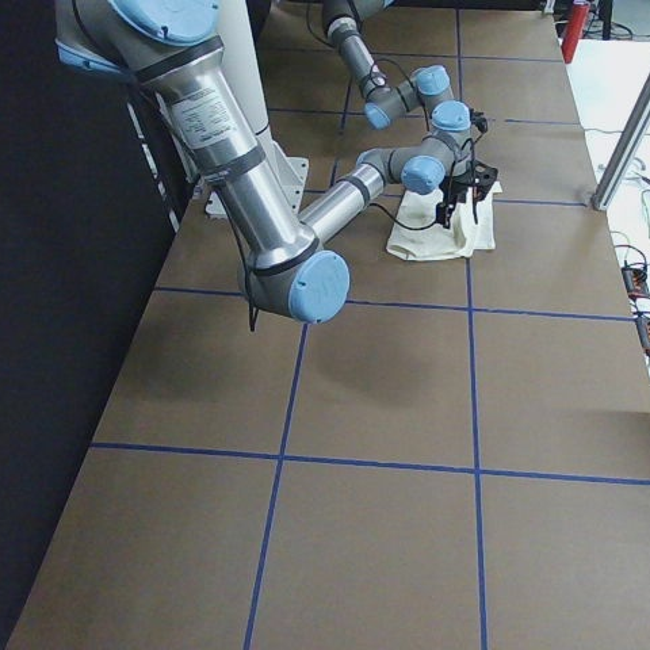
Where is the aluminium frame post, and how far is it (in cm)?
(645, 102), 116.6 cm
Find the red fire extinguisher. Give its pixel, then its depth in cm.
(577, 19), 196.4 cm
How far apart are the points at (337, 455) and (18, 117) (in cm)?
82.0
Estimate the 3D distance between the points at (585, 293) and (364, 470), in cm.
71.3
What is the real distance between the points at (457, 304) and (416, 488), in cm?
47.1
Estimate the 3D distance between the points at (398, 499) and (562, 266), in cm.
74.3
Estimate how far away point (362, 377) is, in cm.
112.5
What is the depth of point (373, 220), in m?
1.41
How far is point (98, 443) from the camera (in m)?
1.03
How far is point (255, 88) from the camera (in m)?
1.19
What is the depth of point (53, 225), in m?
0.93
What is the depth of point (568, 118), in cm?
170.0
